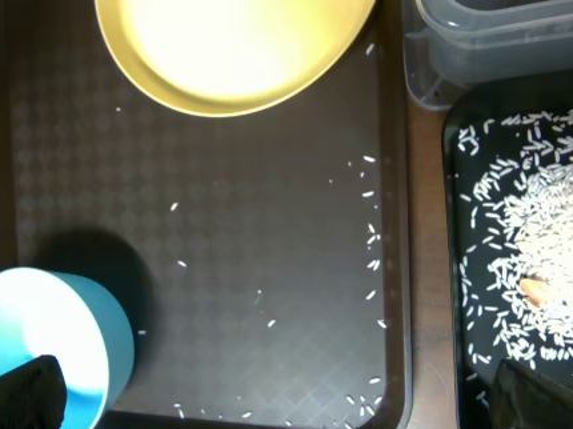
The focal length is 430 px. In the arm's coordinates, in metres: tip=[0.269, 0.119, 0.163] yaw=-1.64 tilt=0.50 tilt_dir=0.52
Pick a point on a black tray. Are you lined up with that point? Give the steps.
Black tray: pixel (96, 157)
Spot straight below the gripper: (354, 292)
Error right in the image ≈ -0.180 m
Error up in the image ≈ 0.087 m
Image right, in the arm's axes = (cos(yaw), sin(yaw)) = (cos(-1.64), sin(-1.64)) = (-0.069, -0.998)
Image up, in the arm's axes = (-sin(yaw), cos(yaw)) = (0.998, -0.069)
Move = error right × image right + error up × image up = -0.180 × (-0.069, -0.998) + 0.087 × (0.998, -0.069) = (0.099, 0.174) m
New position = tip + move = (0.269, 0.119) + (0.099, 0.174) = (0.368, 0.293) m
Distance to move = √(0.099² + 0.174²) = 0.200 m
Lined up (within 0.02 m)? 0.200 ≥ 0.02, so no
